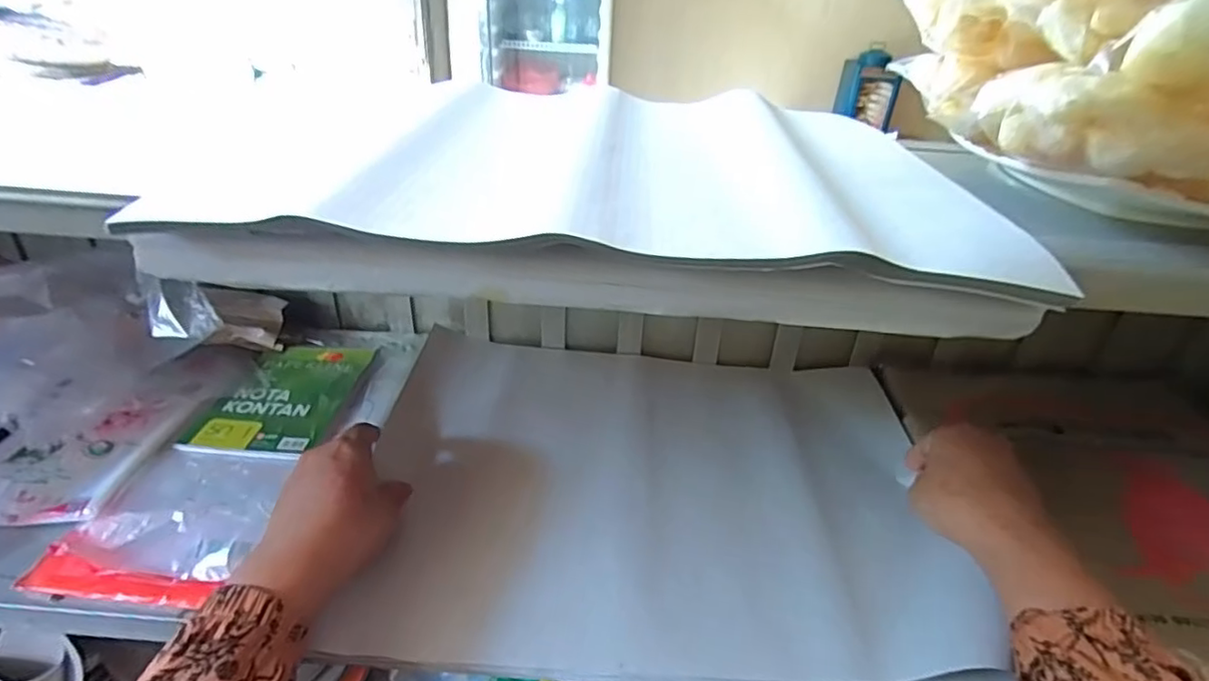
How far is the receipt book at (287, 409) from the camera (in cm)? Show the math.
Endpoints: (175, 445), (376, 351)
Physical size ≈ 19.9 cm
Size in the image = √((376 - 175)² + (445 - 351)²) = 222 px
Focal length ≈ 610 px
Depth = focal length × physical size / size in the image = 610 × 19.9 / 222 = 54.7 cm
